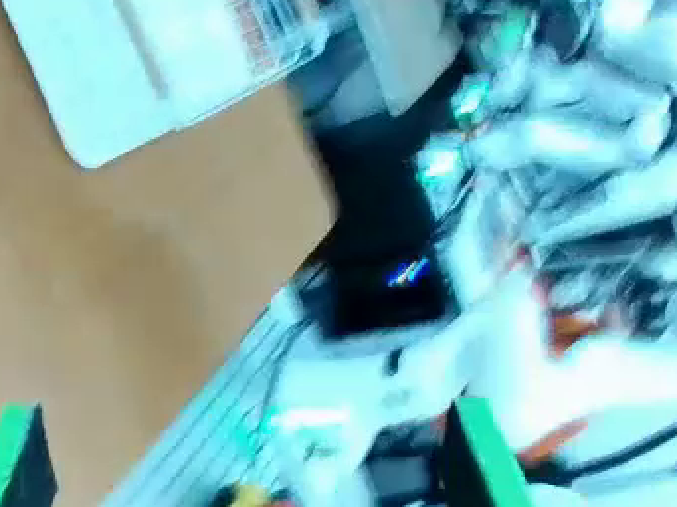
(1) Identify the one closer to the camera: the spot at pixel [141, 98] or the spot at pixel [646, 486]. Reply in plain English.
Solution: Looks like the spot at pixel [141, 98].
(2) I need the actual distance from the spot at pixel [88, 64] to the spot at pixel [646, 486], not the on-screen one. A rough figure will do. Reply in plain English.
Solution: About 3324 millimetres.
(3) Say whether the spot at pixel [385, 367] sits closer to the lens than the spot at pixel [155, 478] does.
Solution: nope
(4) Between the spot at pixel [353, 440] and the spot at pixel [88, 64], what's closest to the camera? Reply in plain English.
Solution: It looks like the spot at pixel [88, 64] is nearer.
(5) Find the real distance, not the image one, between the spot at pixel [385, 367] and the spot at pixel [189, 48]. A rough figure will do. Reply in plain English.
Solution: 534 millimetres
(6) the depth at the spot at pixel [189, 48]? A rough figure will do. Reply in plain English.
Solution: 885 millimetres from the camera.
